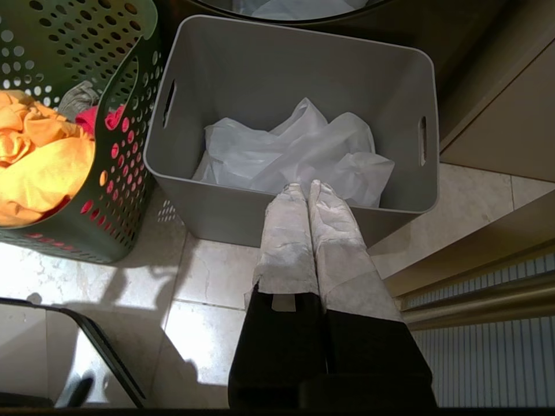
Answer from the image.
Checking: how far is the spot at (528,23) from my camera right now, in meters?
0.503 m
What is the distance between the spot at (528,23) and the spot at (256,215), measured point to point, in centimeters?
45.6 cm
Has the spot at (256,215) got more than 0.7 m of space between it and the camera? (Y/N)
N
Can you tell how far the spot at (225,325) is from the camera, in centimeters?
65.4 cm
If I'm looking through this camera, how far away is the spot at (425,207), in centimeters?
46.4 cm
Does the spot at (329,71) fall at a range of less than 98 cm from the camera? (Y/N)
Y
